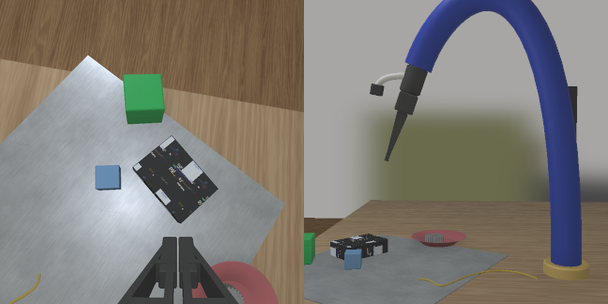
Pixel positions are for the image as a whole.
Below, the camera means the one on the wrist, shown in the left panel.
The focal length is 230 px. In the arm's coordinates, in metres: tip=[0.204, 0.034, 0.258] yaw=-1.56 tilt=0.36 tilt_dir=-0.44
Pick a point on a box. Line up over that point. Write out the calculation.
Box: at (175, 179)
Going straight down, the gripper lands at: (154, 220)
Gap right in the picture ~ 0.027 m
Gap up in the picture ~ 0.061 m
Picture right, in the arm's axes = (cos(yaw), sin(yaw)) = (cos(-1.56), sin(-1.56)) = (0.011, -1.000)
Picture up, in the arm's axes = (-sin(yaw), cos(yaw)) = (1.000, 0.011)
Move = gap right * picture right + gap up * picture up = 0.027 * (0.011, -1.000) + 0.061 * (1.000, 0.011) = (0.061, -0.026) m
Target = tip + move = (0.204, 0.034) + (0.061, -0.026) = (0.265, 0.008) m
Length of the move = sqrt(0.061**2 + (-0.026)**2) = 0.066 m
Lined up already (within 0.02 m)? 0.066 >= 0.02, so no
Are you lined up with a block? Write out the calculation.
Block: at (144, 98)
Going straight down, the gripper lands at: (154, 220)
Gap right in the picture ~ -0.020 m
Gap up in the picture ~ 0.171 m
Picture right, in the arm's axes = (cos(yaw), sin(yaw)) = (cos(-1.56), sin(-1.56)) = (0.011, -1.000)
Picture up, in the arm's axes = (-sin(yaw), cos(yaw)) = (1.000, 0.011)
Move = gap right * picture right + gap up * picture up = -0.020 * (0.011, -1.000) + 0.171 * (1.000, 0.011) = (0.171, 0.022) m
Target = tip + move = (0.204, 0.034) + (0.171, 0.022) = (0.375, 0.056) m
Length of the move = sqrt(0.171**2 + 0.022**2) = 0.172 m
Lined up (within 0.02 m)? 0.172 >= 0.02, so no
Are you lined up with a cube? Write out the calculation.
Cube: at (108, 178)
Going straight down, the gripper lands at: (154, 220)
Gap right in the picture ~ -0.068 m
Gap up in the picture ~ 0.061 m
Picture right, in the arm's axes = (cos(yaw), sin(yaw)) = (cos(-1.56), sin(-1.56)) = (0.011, -1.000)
Picture up, in the arm's axes = (-sin(yaw), cos(yaw)) = (1.000, 0.011)
Move = gap right * picture right + gap up * picture up = -0.068 * (0.011, -1.000) + 0.061 * (1.000, 0.011) = (0.060, 0.069) m
Target = tip + move = (0.204, 0.034) + (0.060, 0.069) = (0.264, 0.103) m
Length of the move = sqrt(0.060**2 + 0.069**2) = 0.091 m
Lined up (within 0.02 m)? 0.091 >= 0.02, so no
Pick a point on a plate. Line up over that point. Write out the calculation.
Plate: at (252, 291)
Going straight down, the gripper lands at: (154, 220)
Gap right in the picture ~ 0.146 m
Gap up in the picture ~ -0.107 m
Picture right, in the arm's axes = (cos(yaw), sin(yaw)) = (cos(-1.56), sin(-1.56)) = (0.011, -1.000)
Picture up, in the arm's axes = (-sin(yaw), cos(yaw)) = (1.000, 0.011)
Move = gap right * picture right + gap up * picture up = 0.146 * (0.011, -1.000) + (-0.107) * (1.000, 0.011) = (-0.105, -0.147) m
Target = tip + move = (0.204, 0.034) + (-0.105, -0.147) = (0.099, -0.113) m
Length of the move = sqrt((-0.105)**2 + (-0.147)**2) = 0.181 m
Lined up already (within 0.02 m)? 0.181 >= 0.02, so no
